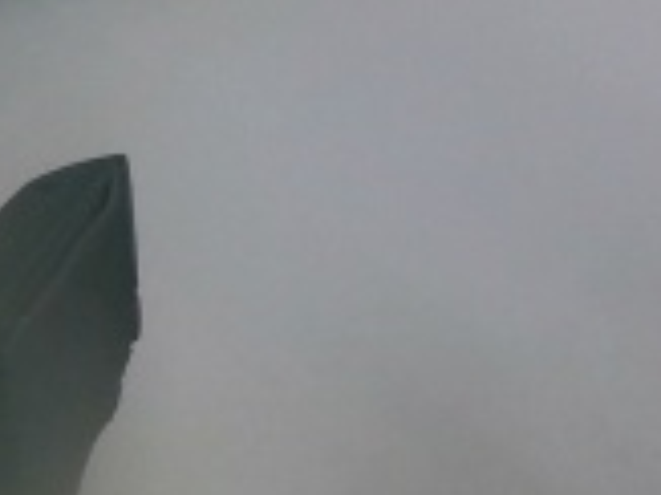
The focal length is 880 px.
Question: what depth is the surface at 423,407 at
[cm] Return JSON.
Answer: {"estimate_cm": 19.6}

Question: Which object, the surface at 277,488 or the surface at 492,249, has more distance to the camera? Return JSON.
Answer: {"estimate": "surface at 492,249"}

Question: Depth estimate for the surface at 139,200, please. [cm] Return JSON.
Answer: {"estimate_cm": 24.9}

